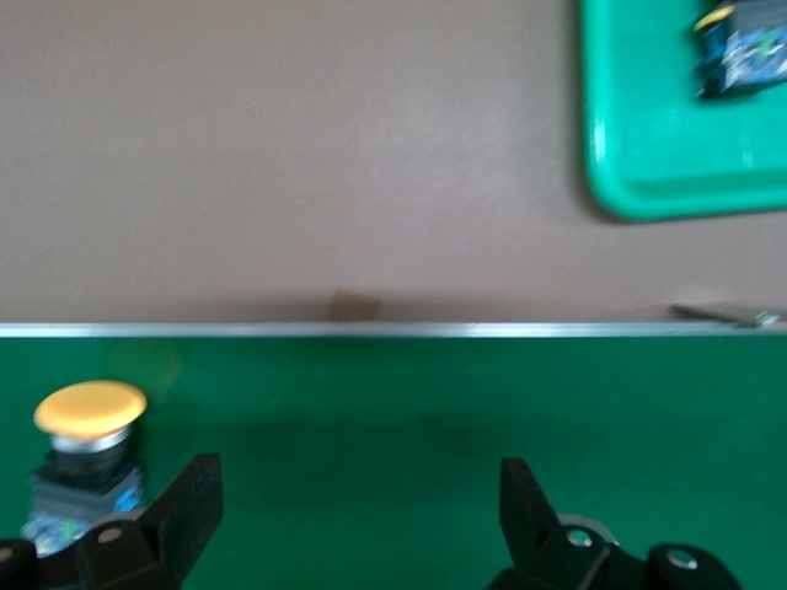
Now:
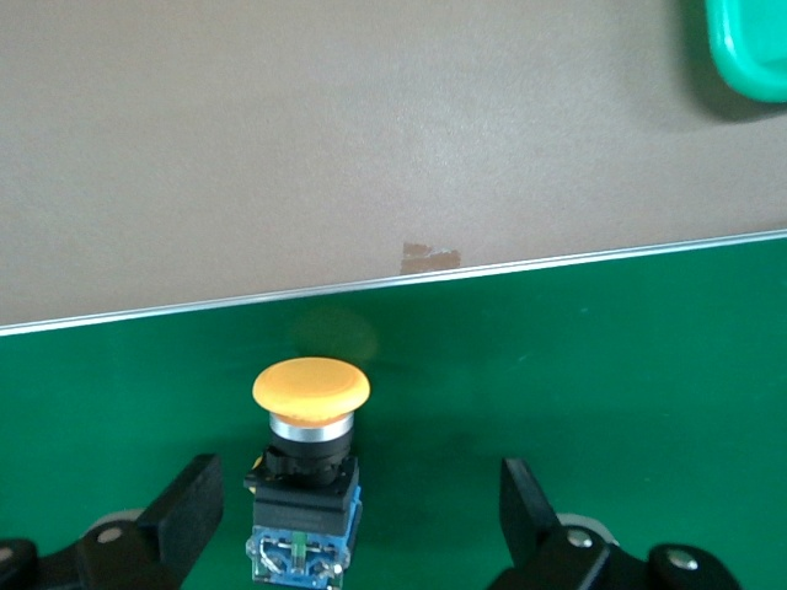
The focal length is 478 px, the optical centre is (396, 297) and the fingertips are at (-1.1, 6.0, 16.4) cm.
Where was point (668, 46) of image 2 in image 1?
[563, 155]
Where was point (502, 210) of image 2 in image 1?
[417, 273]
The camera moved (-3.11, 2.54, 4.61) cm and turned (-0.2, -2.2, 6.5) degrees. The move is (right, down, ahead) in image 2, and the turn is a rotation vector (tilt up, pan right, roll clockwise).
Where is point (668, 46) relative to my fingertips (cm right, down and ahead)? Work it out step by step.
Match in image 1: (563, 155)
Lens distortion: small
With the camera's turn undone = (563, 155) rotated by (0.2, 2.2, -6.5) degrees = (566, 132)
Disparity in x = 566 − 668 = -102 px
Pixels from centre = 566 − 396 = 170 px
Depth = (focal length × move right − pixels from centre × move ahead) / disparity = (478 × (-3.11) − 170 × 4.61) / (-102) = (-1486.58 − 783.7) / (-102) = -2270.28 / (-102) = 22.3 cm
Right of the camera ≈ 12.9 cm
Down from the camera ≈ -11.9 cm
Offset = (right, down, depth) − fingertips = (12.9, -11.9, 22.3) − (-1.1, 6.0, 16.4) = (14.0, -17.9, 5.9) cm
Would the fingertips close on that exact spot? no
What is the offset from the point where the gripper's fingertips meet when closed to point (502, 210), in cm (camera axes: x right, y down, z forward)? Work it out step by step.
Match in image 1: (417, 273)
Lens distortion: small
With the camera's turn undone = (417, 273) rotated by (0.2, 2.2, -6.5) degrees = (432, 268)
Disparity in x = 432 − 502 = -70 px
Pixels from centre = 432 − 396 = 36 px
Depth = (focal length × move right − pixels from centre × move ahead) / disparity = (478 × (-3.11) − 36 × 4.61) / (-70) = (-1486.58 − 165.96) / (-70) = -1652.54 / (-70) = 23.6 cm
Right of the camera = (x − centre x) × depth / focal length = (502 − 396) × 23.6 / 478 = 5.2 cm
Down from the camera = (y − centre y) × depth / focal length = (210 − 297) × 23.6 / 478 = -4.3 cm
Offset = (right, down, depth) − fingertips = (5.2, -4.3, 23.6) − (-1.1, 6.0, 16.4) = (6.3, -10.3, 7.2) cm
Would the fingertips close on that exact spot? no
